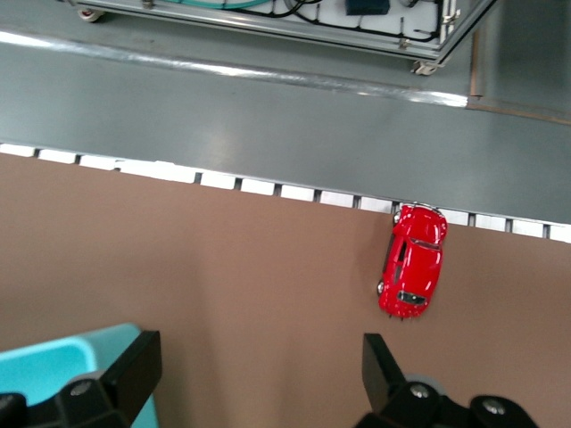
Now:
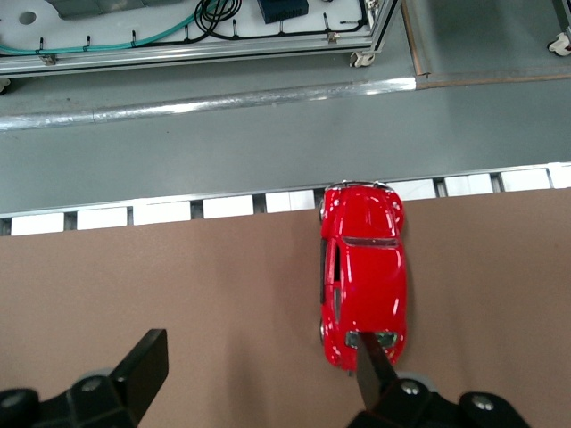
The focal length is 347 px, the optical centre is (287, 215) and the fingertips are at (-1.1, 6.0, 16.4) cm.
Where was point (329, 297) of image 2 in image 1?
[391, 269]
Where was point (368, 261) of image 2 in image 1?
[421, 254]
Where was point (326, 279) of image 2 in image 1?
[390, 258]
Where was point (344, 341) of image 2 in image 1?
[395, 297]
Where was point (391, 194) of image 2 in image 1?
[442, 218]
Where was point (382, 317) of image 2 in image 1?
[419, 289]
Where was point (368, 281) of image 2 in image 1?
[417, 266]
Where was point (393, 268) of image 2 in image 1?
[433, 263]
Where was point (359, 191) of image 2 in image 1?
[424, 212]
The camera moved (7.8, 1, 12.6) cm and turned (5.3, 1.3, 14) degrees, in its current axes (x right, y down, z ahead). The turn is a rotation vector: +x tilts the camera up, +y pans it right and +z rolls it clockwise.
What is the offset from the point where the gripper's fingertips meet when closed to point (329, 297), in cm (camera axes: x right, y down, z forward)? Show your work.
Match in image 1: (391, 269)
Lens distortion: small
Without the rotation = (391, 269) rotated by (-5.3, -1.3, -14) degrees = (398, 275)
Parallax in x = 398 - 329 = 69 px
Pixels from centre = 398 - 287 = 111 px
Depth = (focal length * move right - pixels from centre * move ahead) / parallax = (347 * 7.8 - 111 * 12.6) / 69 = (2706.6 - 1398.6) / 69 = 1308 / 69 = 19.0 cm
Right of the camera = (x - centre x) * depth / focal length = (329 - 287) * 19.0 / 347 = 2.3 cm
Down from the camera = (y - centre y) * depth / focal length = (297 - 215) * 19.0 / 347 = 4.5 cm
Offset = (right, down, depth) - fingertips = (2.3, 4.5, 19.0) - (-1.1, 6.0, 16.4) = (3.4, -1.5, 2.6) cm
Between the fingers? no
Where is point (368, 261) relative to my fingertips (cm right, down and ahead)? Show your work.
Match in image 1: (421, 254)
Lens distortion: small
Without the rotation = (421, 254) rotated by (-5.3, -1.3, -14) degrees = (423, 253)
Parallax in x = 423 - 368 = 55 px
Pixels from centre = 423 - 287 = 136 px
Depth = (focal length * move right - pixels from centre * move ahead) / parallax = (347 * 7.8 - 136 * 12.6) / 55 = (2706.6 - 1713.6) / 55 = 993 / 55 = 18.1 cm
Right of the camera = (x - centre x) * depth / focal length = (368 - 287) * 18.1 / 347 = 4.2 cm
Down from the camera = (y - centre y) * depth / focal length = (261 - 215) * 18.1 / 347 = 2.4 cm
Offset = (right, down, depth) - fingertips = (4.2, 2.4, 18.1) - (-1.1, 6.0, 16.4) = (5.3, -3.6, 1.7) cm
Between the fingers? no
